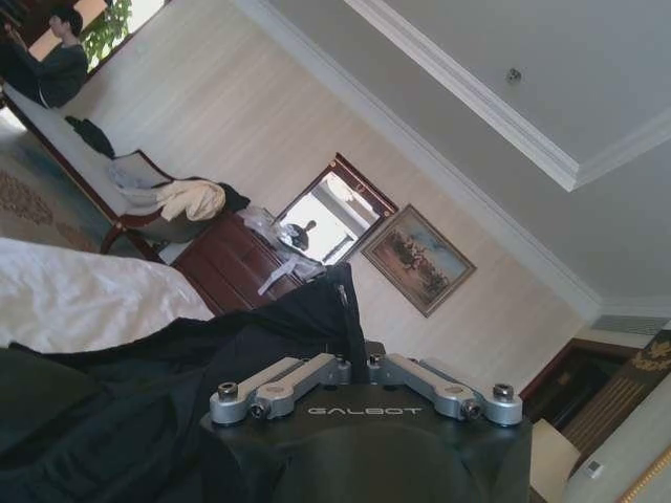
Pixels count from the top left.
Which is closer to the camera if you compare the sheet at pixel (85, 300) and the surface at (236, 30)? sheet at pixel (85, 300)
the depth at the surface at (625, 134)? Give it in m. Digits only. 2.08
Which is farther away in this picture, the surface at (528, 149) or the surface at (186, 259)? surface at (186, 259)
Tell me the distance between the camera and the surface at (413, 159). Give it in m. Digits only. 3.73
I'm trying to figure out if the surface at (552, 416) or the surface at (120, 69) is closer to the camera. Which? surface at (552, 416)
